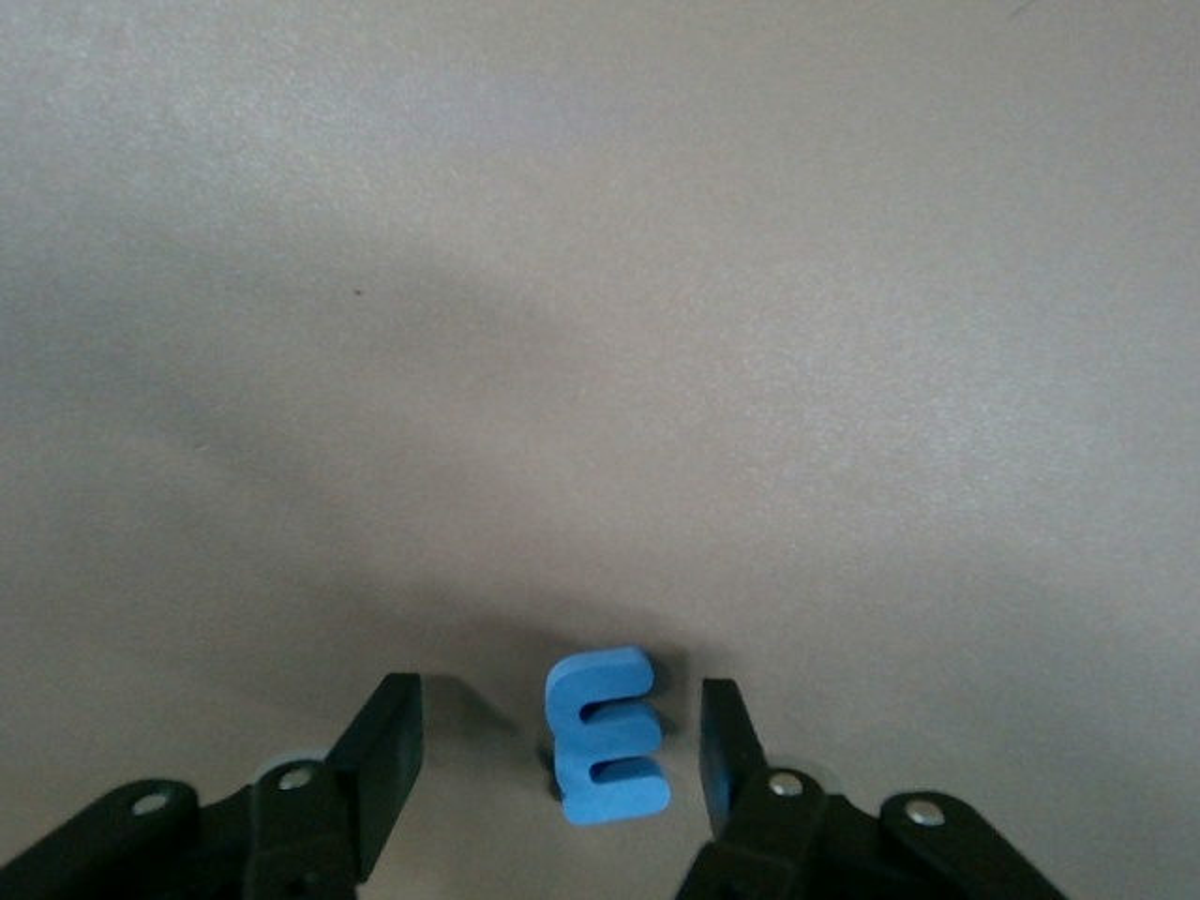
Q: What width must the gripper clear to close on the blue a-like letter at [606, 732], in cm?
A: A gripper closing on the blue a-like letter at [606, 732] needs an opening of about 2.3 cm.
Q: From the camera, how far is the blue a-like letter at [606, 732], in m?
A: The blue a-like letter at [606, 732] sits 0.156 m from the camera.
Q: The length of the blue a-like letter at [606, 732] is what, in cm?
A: The longest visible dimension of the blue a-like letter at [606, 732] is 3.8 cm.
